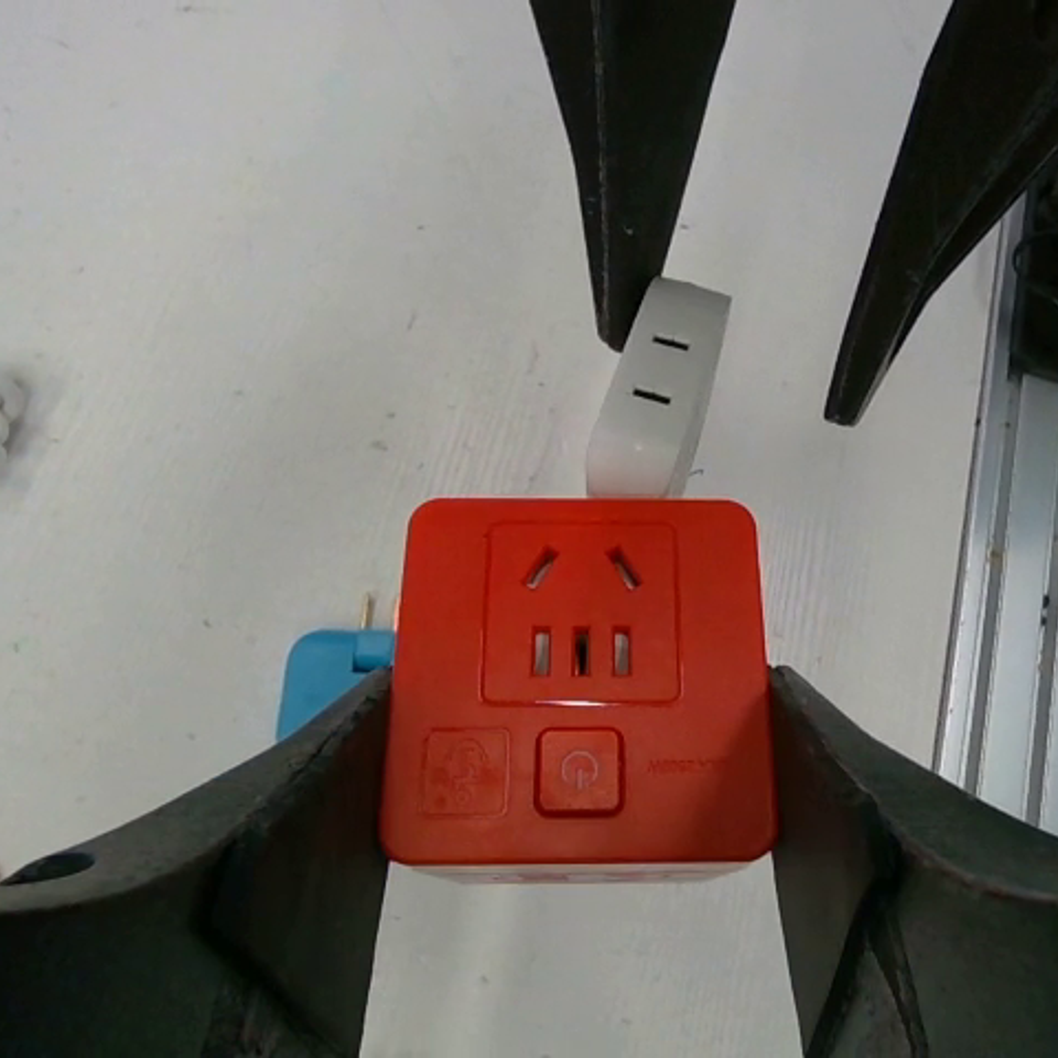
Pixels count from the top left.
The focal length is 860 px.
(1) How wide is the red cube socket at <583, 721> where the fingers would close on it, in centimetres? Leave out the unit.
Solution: 5.8
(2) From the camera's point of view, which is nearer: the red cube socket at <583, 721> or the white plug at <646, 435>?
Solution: red cube socket
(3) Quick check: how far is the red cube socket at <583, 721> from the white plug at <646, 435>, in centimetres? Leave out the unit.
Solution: 5.3
